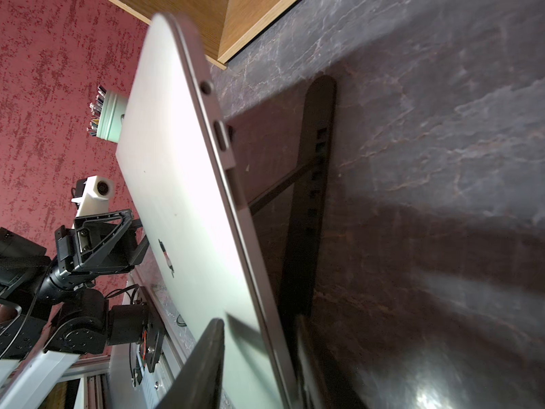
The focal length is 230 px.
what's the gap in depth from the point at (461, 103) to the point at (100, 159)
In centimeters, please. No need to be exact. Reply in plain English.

50 centimetres.

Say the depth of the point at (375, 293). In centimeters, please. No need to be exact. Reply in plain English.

About 14 centimetres from the camera.

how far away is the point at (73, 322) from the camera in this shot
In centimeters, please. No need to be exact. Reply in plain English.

Around 33 centimetres.

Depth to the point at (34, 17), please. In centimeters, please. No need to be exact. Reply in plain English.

It's roughly 52 centimetres from the lens.

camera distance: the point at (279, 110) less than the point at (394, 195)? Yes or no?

No.

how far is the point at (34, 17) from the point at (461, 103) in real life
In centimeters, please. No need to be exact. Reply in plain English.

Around 89 centimetres.

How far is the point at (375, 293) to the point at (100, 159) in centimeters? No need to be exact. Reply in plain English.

Roughly 76 centimetres in a straight line.

